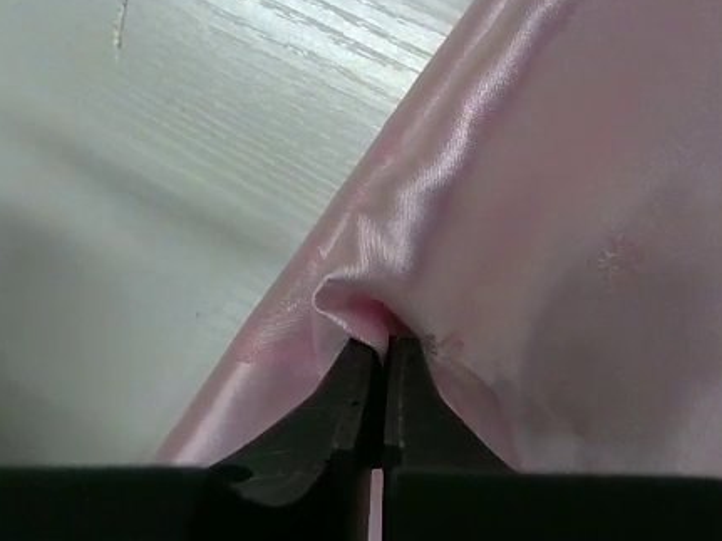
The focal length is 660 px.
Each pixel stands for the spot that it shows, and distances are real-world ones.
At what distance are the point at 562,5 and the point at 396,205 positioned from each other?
0.052m

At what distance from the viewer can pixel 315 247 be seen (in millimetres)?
153

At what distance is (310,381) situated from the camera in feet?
0.533

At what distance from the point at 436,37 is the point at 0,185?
11.2 cm

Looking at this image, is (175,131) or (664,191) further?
(175,131)

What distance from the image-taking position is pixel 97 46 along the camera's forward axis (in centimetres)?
15.1

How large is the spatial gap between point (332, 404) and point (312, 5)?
0.084m

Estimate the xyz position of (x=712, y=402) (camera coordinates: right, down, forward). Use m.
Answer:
(0.078, 0.029, 0.139)

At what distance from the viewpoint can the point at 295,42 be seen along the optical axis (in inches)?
5.54

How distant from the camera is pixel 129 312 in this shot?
0.171 meters

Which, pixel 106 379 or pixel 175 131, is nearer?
pixel 175 131

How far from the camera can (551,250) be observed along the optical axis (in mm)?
141

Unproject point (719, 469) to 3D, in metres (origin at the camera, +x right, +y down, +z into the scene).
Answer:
(0.081, 0.045, 0.143)

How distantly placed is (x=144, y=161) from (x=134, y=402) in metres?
0.065

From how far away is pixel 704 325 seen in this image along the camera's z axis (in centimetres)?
13.6

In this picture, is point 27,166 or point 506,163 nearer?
point 506,163

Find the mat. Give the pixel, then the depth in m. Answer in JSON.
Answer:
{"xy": [699, 173], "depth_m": 0.129}

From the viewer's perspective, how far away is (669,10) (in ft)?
0.400
